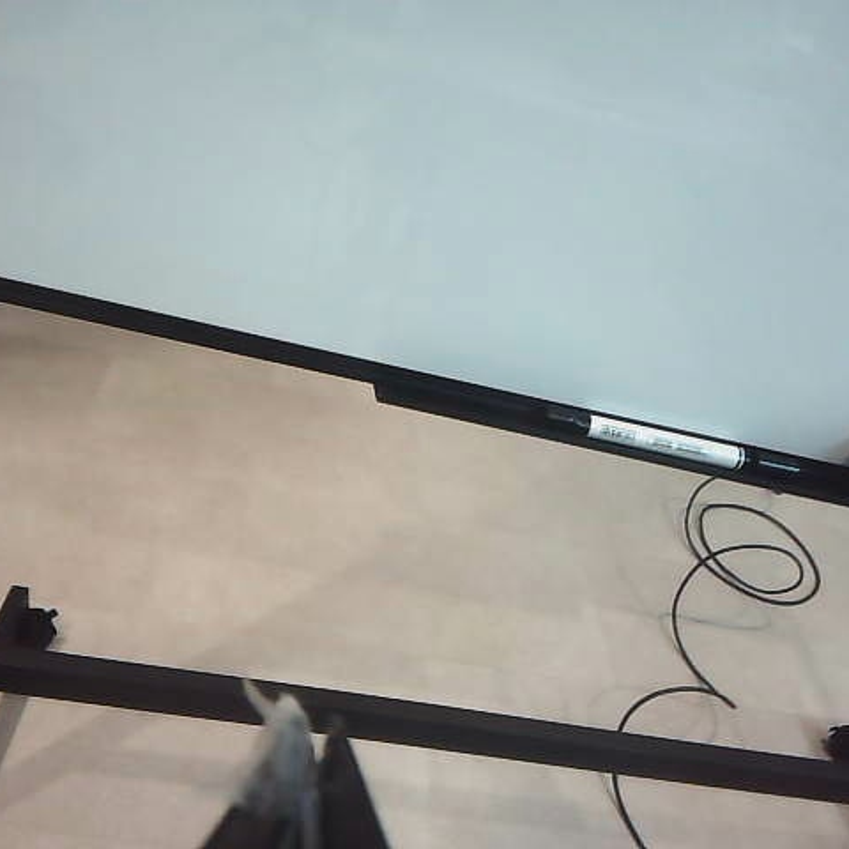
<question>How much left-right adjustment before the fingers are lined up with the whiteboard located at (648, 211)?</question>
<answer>149 mm right</answer>
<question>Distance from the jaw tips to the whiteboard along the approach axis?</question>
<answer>388 mm</answer>
